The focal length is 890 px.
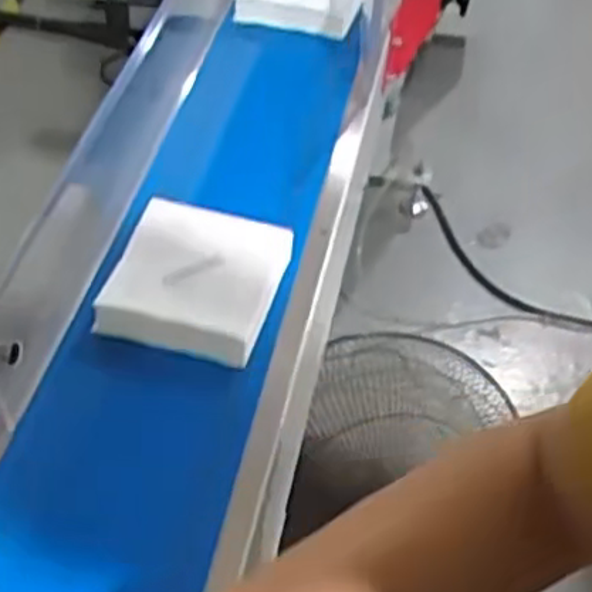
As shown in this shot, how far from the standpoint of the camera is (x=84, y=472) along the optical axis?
58.6cm

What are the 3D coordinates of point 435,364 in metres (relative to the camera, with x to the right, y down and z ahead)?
(0.176, 0.091, 1.166)

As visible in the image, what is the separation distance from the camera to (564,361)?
6.010ft

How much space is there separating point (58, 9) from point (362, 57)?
1737mm

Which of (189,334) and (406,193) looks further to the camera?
(406,193)

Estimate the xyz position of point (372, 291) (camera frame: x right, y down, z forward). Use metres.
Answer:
(0.142, -0.004, 1.740)

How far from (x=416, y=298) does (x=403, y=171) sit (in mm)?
324

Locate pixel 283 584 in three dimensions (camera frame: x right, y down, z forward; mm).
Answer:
(-6, 128, 383)

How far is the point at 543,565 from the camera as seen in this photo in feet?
1.40

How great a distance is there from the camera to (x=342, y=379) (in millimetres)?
1134

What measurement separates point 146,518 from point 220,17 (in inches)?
21.95

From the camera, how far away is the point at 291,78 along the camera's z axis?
2.979 ft

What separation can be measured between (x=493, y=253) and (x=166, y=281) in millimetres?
1448

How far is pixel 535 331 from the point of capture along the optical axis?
1820 millimetres

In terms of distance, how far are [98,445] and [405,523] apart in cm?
26.9

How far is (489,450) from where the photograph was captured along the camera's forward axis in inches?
16.24

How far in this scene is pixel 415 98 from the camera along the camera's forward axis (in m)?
2.58

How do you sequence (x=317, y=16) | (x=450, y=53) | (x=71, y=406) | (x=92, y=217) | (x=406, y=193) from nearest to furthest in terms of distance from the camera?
(x=71, y=406)
(x=92, y=217)
(x=317, y=16)
(x=406, y=193)
(x=450, y=53)

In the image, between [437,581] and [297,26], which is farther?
[297,26]

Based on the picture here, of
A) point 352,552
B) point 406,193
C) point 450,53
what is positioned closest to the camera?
point 352,552

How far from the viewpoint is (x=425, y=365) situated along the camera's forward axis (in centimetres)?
116.5

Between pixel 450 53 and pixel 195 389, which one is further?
pixel 450 53
